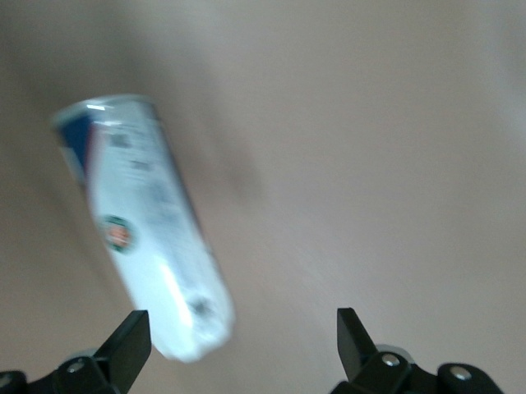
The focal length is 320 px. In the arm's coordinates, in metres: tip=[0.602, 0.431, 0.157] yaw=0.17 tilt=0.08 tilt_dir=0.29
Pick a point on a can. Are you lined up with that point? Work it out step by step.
Can: at (117, 155)
Where the gripper would land: (239, 243)
Error right in the image ≈ -0.087 m
Error up in the image ≈ 0.085 m
Image right, in the arm's axes = (cos(yaw), sin(yaw)) = (cos(0.17), sin(0.17)) = (0.986, 0.169)
Image up, in the arm's axes = (-sin(yaw), cos(yaw)) = (-0.169, 0.986)
Move = error right * image right + error up * image up = -0.087 * (0.986, 0.169) + 0.085 * (-0.169, 0.986) = (-0.100, 0.069) m
Goal = tip + move = (0.602, 0.431) + (-0.100, 0.069) = (0.502, 0.500) m
Length of the move = sqrt((-0.100)^2 + 0.069^2) = 0.121 m
Lined up (within 0.02 m)? 0.121 >= 0.02, so no
